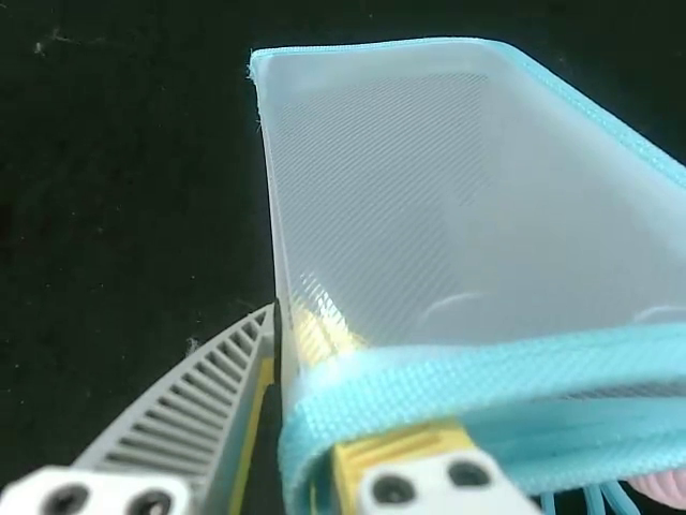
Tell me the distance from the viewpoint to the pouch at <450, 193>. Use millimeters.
Its depth is about 210 millimeters.
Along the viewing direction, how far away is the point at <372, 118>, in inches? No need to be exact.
Approximately 9 inches.
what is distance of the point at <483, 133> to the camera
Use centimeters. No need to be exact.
Looks like 23 centimeters.
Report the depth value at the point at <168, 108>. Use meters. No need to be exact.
Roughly 0.25 meters from the viewpoint.
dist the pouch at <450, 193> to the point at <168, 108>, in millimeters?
Looks like 150 millimeters.
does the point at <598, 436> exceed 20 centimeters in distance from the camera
No
